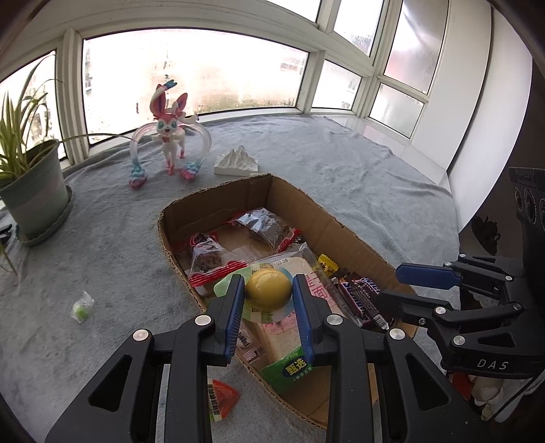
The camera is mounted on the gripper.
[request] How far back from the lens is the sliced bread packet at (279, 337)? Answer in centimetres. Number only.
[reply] 15.6
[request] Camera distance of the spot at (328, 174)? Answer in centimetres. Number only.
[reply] 45.7
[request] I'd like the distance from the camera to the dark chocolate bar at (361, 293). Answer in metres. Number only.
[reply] 0.195
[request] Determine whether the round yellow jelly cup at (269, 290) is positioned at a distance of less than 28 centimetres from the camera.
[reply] yes
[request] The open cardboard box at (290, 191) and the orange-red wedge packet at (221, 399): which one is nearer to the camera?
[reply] orange-red wedge packet
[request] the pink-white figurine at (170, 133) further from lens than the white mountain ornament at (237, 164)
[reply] no
